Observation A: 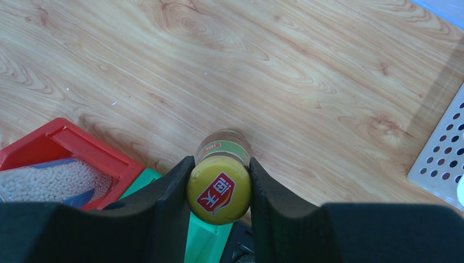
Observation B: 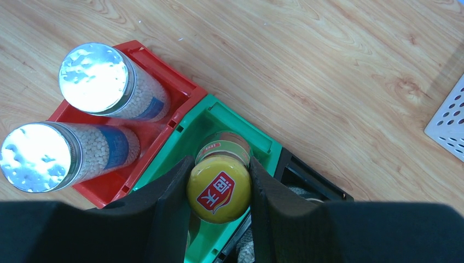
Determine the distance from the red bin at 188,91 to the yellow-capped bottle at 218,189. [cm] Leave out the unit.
21.2
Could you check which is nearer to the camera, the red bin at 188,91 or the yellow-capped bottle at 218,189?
yellow-capped bottle
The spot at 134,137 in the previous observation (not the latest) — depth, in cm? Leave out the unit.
30.4
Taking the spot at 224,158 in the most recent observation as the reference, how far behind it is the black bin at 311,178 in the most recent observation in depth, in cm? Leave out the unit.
19.5
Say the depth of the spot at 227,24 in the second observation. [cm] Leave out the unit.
34.2
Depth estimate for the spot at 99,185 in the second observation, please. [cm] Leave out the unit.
27.5
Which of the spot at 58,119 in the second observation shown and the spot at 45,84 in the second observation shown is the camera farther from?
spot at 45,84 in the second observation shown
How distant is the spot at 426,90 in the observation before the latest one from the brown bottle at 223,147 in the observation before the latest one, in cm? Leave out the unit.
30.4
